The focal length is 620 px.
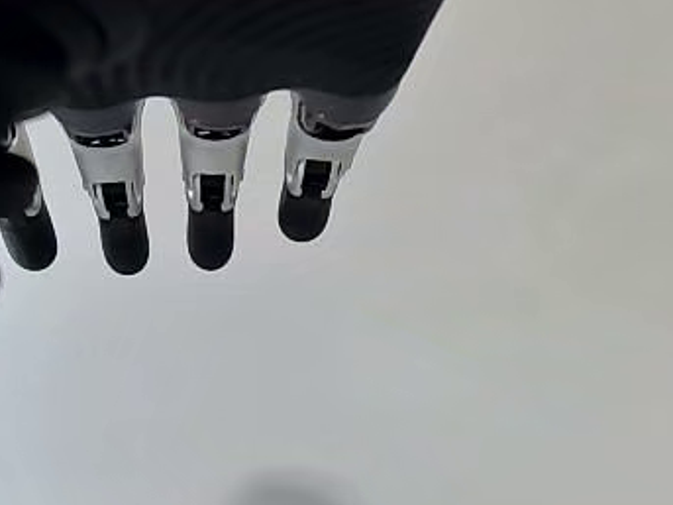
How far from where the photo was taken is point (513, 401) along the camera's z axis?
375mm

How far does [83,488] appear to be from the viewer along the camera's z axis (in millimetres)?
346

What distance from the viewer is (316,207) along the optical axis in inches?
8.41

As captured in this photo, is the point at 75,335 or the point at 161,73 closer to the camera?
the point at 161,73

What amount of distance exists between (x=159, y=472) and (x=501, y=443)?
0.198 meters

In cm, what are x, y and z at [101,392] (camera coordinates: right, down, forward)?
(-13.9, 8.3, 34.5)

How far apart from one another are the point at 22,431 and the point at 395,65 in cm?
34.3

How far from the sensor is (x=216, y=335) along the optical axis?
353mm

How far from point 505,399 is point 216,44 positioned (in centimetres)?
33.5

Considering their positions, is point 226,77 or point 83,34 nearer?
point 83,34

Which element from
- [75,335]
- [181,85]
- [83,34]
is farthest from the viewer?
[75,335]

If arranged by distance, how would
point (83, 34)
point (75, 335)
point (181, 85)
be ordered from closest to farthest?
1. point (83, 34)
2. point (181, 85)
3. point (75, 335)

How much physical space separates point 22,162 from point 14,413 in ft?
1.102

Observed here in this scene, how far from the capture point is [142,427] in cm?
34.9

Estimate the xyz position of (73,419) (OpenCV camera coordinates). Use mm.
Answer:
(-156, 100, 344)

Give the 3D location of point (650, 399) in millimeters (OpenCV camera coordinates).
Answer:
(168, 83, 383)

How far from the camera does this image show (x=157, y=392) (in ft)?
1.147

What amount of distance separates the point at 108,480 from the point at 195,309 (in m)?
0.119

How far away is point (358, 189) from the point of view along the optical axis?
0.361m

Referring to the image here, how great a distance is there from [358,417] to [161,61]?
313 mm

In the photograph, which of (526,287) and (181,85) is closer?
(181,85)

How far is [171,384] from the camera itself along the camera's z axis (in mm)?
350

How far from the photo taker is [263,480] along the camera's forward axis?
35.9 cm
